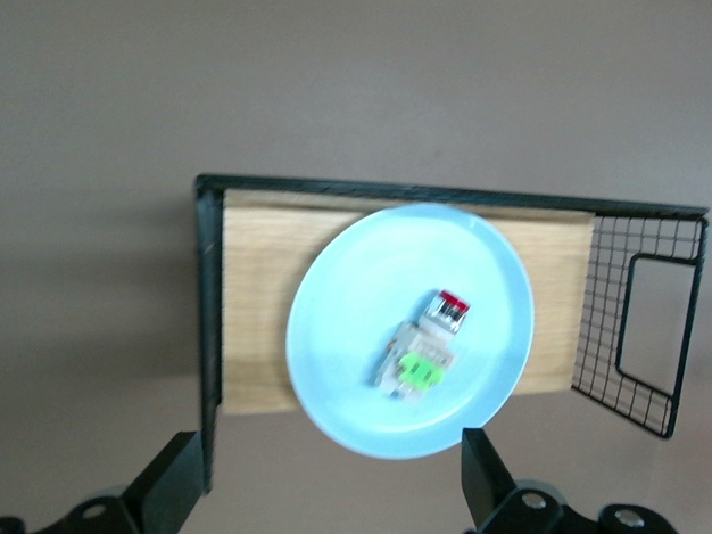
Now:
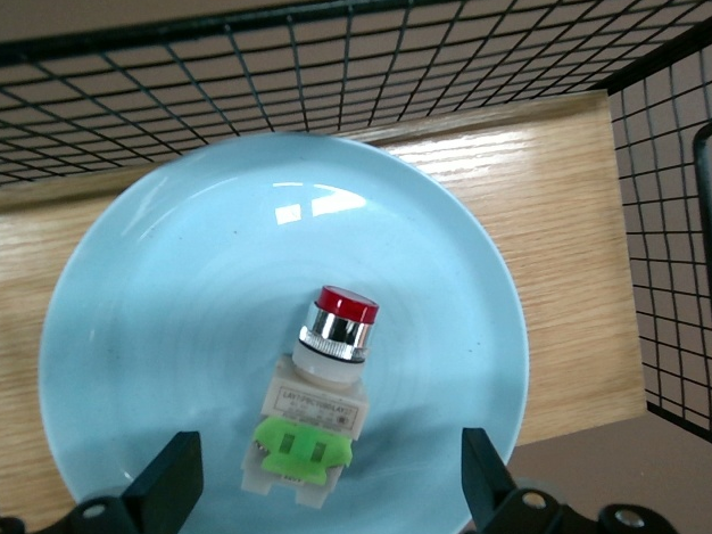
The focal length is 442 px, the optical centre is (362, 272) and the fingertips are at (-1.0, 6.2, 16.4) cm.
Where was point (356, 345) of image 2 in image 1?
[457, 324]
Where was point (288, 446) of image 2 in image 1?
[414, 370]
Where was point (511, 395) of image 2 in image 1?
[514, 366]
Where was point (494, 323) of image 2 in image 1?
[514, 326]
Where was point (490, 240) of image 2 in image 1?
[527, 281]
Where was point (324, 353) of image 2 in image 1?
[440, 325]
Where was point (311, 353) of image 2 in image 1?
[435, 324]
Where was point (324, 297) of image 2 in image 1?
[446, 296]
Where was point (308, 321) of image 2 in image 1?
[432, 306]
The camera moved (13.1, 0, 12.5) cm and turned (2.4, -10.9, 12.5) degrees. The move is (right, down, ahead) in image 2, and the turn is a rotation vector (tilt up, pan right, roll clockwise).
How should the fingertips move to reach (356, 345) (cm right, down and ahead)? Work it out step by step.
Same point in image 1: (457, 324)
Lens distortion: small
Corrected for the turn = (457, 324) rotated by (-2.4, 10.9, -12.5) degrees = (562, 314)
Disparity in x = 562 − 356 = 206 px
Pixels from centre = 562 − 362 = 200 px
Depth = (focal length × move right − pixels from centre × move ahead) ÷ disparity = (442 × 13.1 − 200 × 12.5) ÷ 206 = (5790.2 − 2500) ÷ 206 = 3290.2 ÷ 206 = 16.0 cm
Right of the camera = (x − centre x) × depth ÷ focal length = (356 − 362) × 16.0 ÷ 442 = -0.2 cm
Down from the camera = (y − centre y) × depth ÷ focal length = (345 − 272) × 16.0 ÷ 442 = 2.6 cm
From the fingertips = (right, down, depth) − fingertips = (-0.2, 2.6, 16.0) − (-1.0, 6.2, 16.4) = (0.8, -3.6, -0.4) cm
Would the fingertips close on that exact spot? no
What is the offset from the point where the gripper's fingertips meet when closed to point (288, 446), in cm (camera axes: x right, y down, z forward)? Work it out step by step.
Same point in image 1: (414, 370)
Lens distortion: small
Corrected for the turn = (414, 370) rotated by (-2.4, 10.9, -12.5) degrees = (526, 371)
Disparity in x = 526 − 288 = 238 px
Pixels from centre = 526 − 362 = 164 px
Depth = (focal length × move right − pixels from centre × move ahead) ÷ disparity = (442 × 13.1 − 164 × 12.5) ÷ 238 = (5790.2 − 2050) ÷ 238 = 3740.2 ÷ 238 = 15.7 cm
Right of the camera = (x − centre x) × depth ÷ focal length = (288 − 362) × 15.7 ÷ 442 = -2.6 cm
Down from the camera = (y − centre y) × depth ÷ focal length = (446 − 272) × 15.7 ÷ 442 = 6.2 cm
From the fingertips = (right, down, depth) − fingertips = (-2.6, 6.2, 15.7) − (-1.0, 6.2, 16.4) = (-1.6, 0.0, -0.7) cm
Would the fingertips close on that exact spot? yes
